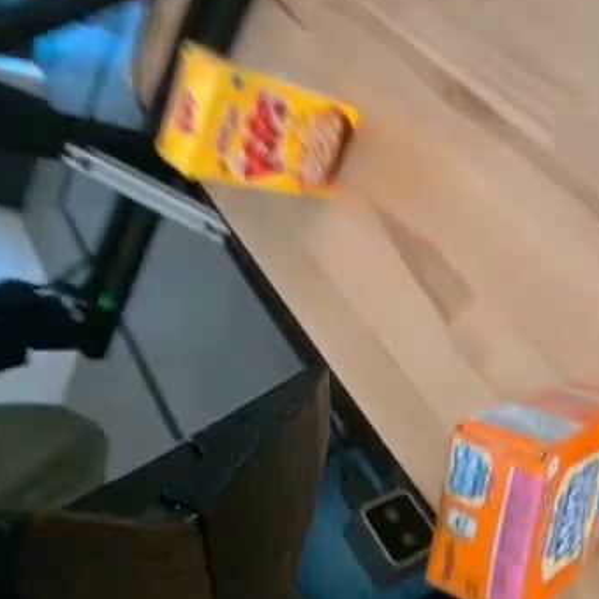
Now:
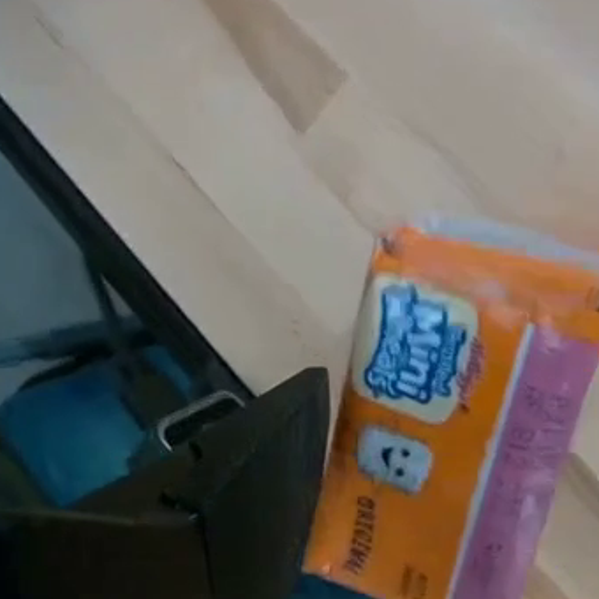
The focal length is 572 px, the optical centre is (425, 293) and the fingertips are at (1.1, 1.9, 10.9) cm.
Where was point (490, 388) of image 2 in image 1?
[498, 494]
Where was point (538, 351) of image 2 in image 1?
[516, 479]
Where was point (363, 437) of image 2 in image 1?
[451, 510]
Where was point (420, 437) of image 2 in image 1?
[473, 511]
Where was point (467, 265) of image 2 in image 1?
[492, 434]
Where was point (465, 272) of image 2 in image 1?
[491, 437]
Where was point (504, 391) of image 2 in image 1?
[503, 496]
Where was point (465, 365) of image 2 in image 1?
[488, 482]
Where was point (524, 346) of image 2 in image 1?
[510, 476]
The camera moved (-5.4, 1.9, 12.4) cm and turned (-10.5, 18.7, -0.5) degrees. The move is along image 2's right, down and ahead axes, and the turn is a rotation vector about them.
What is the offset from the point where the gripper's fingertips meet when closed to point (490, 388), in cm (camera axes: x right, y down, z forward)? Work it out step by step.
Same point in image 1: (498, 494)
Lens distortion: small
With the camera's turn undone = (498, 494) rotated by (10.5, -18.7, 0.5) degrees = (309, 383)
Shift in x = 309 - 490 = -181 px
Pixels from centre = 309 - 425 = -116 px
Depth = (focal length × move right - pixels from centre × move ahead) / shift = (572 × (-5.4) - (-116) × 12.4) / (-181) = (-3088.8 - (-1438.4)) / (-181) = -1650.4 / (-181) = 9.1 cm
Right of the camera = (x - centre x) × depth / focal length = (490 - 425) × 9.1 / 572 = 1.0 cm
Down from the camera = (y - centre y) × depth / focal length = (388 - 293) × 9.1 / 572 = 1.5 cm
Offset = (right, down, depth) - fingertips = (1.0, 1.5, 9.1) - (1.1, 1.9, 10.9) = (-0.1, -0.4, -1.8) cm
Between the fingers? yes
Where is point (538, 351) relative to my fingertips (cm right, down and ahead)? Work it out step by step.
Same point in image 1: (516, 479)
Lens distortion: small
With the camera's turn undone = (516, 479) rotated by (10.5, -18.7, 0.5) degrees = (326, 368)
Shift in x = 326 - 538 = -212 px
Pixels from centre = 326 - 425 = -99 px
Depth = (focal length × move right - pixels from centre × move ahead) / shift = (572 × (-5.4) - (-99) × 12.4) / (-212) = (-3088.8 - (-1227.6)) / (-212) = -1861.2 / (-212) = 8.8 cm
Right of the camera = (x - centre x) × depth / focal length = (538 - 425) × 8.8 / 572 = 1.7 cm
Down from the camera = (y - centre y) × depth / focal length = (351 - 293) × 8.8 / 572 = 0.9 cm
Offset = (right, down, depth) - fingertips = (1.7, 0.9, 8.8) - (1.1, 1.9, 10.9) = (0.6, -1.0, -2.1) cm
Between the fingers? maybe
